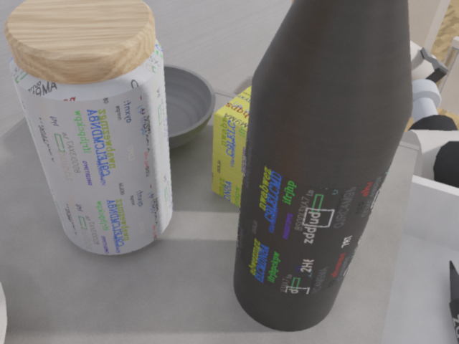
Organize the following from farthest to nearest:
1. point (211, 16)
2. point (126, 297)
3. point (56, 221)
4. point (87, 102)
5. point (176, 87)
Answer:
point (211, 16) > point (176, 87) > point (56, 221) > point (126, 297) > point (87, 102)

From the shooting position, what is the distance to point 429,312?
1.166 feet

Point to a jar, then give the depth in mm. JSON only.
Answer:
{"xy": [96, 116], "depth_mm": 203}

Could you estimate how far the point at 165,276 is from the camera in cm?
27.4

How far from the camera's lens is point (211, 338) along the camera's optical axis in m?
0.249

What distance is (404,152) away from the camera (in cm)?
35.9

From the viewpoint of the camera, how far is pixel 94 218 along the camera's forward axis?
25.1cm

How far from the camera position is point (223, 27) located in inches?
35.88

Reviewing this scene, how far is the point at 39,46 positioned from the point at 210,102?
173 millimetres

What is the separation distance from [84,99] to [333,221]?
114 mm

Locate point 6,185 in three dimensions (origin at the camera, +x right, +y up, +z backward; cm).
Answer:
(-15.1, -0.9, -31.8)

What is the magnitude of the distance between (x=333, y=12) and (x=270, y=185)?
0.070 metres

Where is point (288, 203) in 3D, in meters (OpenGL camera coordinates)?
(0.023, -0.012, -0.182)

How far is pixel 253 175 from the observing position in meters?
0.190

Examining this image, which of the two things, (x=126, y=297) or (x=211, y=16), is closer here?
(x=126, y=297)

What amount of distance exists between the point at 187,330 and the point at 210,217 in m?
0.079

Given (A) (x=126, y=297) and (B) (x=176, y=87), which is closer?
(A) (x=126, y=297)

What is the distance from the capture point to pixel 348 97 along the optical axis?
0.487ft
